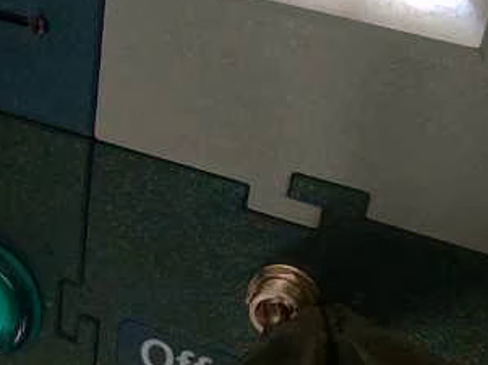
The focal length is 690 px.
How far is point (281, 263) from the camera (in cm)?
14.9
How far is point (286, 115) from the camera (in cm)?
13.7
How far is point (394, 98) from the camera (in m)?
0.130
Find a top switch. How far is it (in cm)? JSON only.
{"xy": [281, 299], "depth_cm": 14.5}
